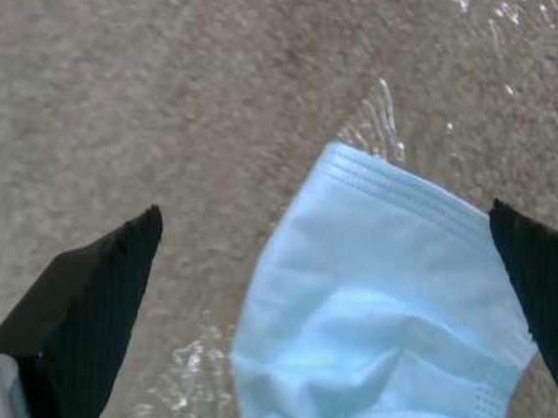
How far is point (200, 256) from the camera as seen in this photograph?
15.4 cm

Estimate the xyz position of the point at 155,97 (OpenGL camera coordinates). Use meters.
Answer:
(-0.046, 0.032, -0.155)

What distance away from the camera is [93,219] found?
15.3 cm

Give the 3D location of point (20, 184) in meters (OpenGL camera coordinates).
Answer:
(-0.095, 0.007, -0.153)

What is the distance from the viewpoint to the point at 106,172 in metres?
0.15

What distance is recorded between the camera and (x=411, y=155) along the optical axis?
0.516 feet

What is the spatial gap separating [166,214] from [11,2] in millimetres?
82

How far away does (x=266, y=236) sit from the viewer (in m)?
0.15

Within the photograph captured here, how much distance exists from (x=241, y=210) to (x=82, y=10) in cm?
8.1

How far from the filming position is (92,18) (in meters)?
0.15

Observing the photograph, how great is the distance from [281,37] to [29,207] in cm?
10.5

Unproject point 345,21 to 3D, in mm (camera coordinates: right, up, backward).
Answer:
(26, 55, -158)

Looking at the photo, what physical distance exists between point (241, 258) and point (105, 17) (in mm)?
85

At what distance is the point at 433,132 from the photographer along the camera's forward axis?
0.517 ft

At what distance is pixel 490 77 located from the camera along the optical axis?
15.9 centimetres

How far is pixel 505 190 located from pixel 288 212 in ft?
0.29

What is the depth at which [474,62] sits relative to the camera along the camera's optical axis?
0.16 metres

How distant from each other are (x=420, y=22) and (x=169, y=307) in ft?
0.42
